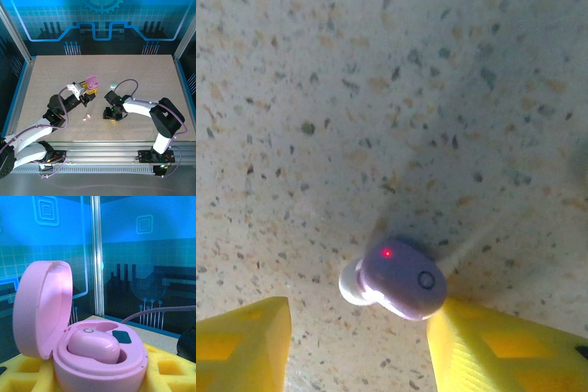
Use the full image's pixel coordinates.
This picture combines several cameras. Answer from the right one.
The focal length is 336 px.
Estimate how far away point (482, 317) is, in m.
0.075
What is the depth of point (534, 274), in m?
0.078
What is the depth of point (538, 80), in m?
0.063
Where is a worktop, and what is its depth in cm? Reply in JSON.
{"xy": [207, 110], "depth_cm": 9.1}
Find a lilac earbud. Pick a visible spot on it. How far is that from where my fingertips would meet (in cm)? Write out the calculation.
Where the fingertips would meet: pixel (358, 314), depth ≈ 9.3 cm
Lilac earbud: pixel (400, 278), depth ≈ 7.9 cm
Ahead = object depth - fingertip depth = 7.9 - 9.3 = -1.4 cm
Right of the fingertips ≈ 1.0 cm
Down from the fingertips ≈ -1.4 cm
Distance = √(ahead² + right² + down²) = √((-1.4)² + 1.0² + (-1.4)²) = 2.2 cm
